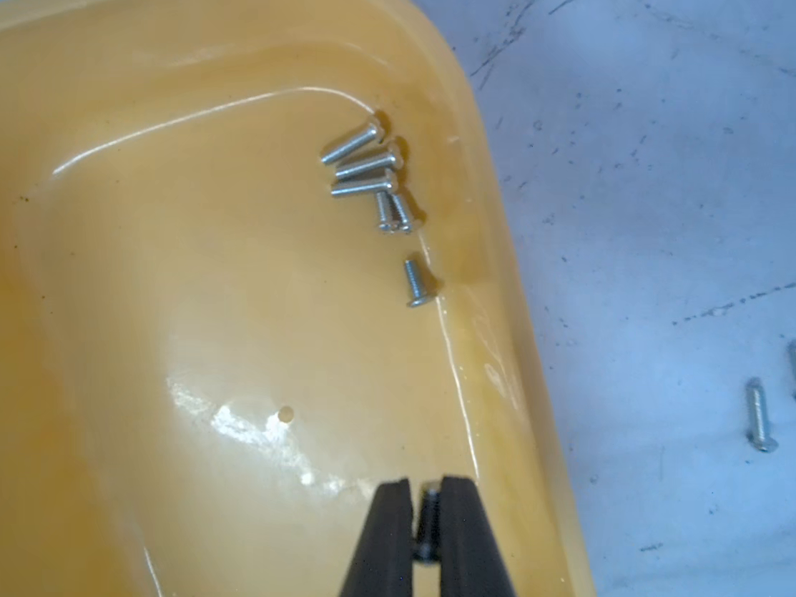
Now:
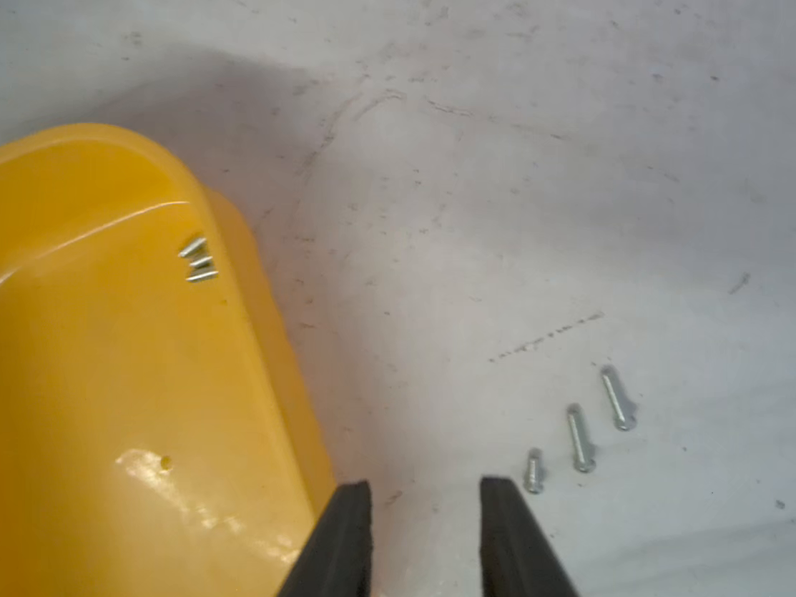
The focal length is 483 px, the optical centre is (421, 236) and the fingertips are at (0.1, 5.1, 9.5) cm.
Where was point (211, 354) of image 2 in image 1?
[352, 288]
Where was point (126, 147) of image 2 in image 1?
out of view
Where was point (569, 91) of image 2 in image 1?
out of view
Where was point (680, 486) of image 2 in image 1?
out of view
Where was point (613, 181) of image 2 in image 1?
out of view
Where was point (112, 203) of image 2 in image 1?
[238, 77]
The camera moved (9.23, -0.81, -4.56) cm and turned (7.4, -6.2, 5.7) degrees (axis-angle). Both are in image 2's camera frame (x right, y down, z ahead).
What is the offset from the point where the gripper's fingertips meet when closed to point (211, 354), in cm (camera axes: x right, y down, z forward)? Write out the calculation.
In image 1: (352, 288)
Lens distortion: small
Without the rotation = (352, 288) rotated by (-7.4, 6.2, -5.7) degrees = (412, 356)
Disparity in x = 412 - 211 = 201 px
Pixels from centre = 412 - 421 = -9 px
Depth = (focal length × move right - pixels from centre × move ahead) / disparity = (483 × 9.23 - (-9) × (-4.56)) / 201 = (4458.09 - 41.04) / 201 = 4417.05 / 201 = 22.0 cm
Right of the camera ≈ -9.6 cm
Down from the camera ≈ 5.0 cm
From the fingertips = (right, down, depth) - fingertips = (-9.6, 5.0, 22.0) - (0.1, 5.1, 9.5) = (-9.7, -0.1, 12.5) cm
Between the fingers? no
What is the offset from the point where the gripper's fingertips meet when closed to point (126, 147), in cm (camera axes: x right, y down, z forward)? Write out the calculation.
In image 1: out of view, so can't triangulate
Estimated depth ≈ 16.3 cm
Right of the camera ≈ -10.0 cm
Down from the camera ≈ -2.8 cm
From the fingertips = (right, down, depth) - fingertips = (-10.0, -2.8, 16.3) - (0.1, 5.1, 9.5) = (-10.1, -7.9, 6.8) cm
Between the fingers? no
